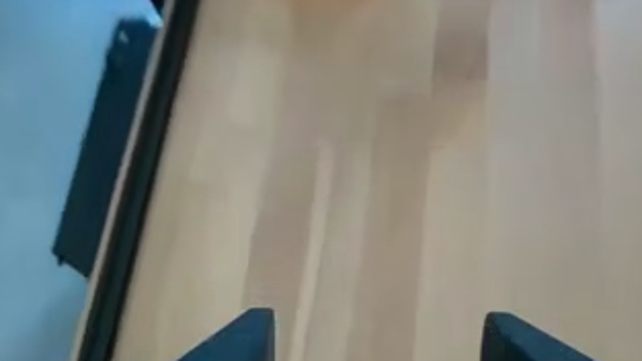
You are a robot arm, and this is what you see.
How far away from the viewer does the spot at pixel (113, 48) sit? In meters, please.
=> About 1.167 m
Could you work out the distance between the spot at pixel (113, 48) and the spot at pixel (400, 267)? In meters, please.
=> About 0.818 m
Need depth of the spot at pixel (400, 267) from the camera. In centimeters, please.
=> About 53.3 cm
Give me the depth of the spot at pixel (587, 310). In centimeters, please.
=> About 49.2 cm
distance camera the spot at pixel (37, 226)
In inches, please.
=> About 64.0 in
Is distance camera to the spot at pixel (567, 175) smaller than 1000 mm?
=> Yes
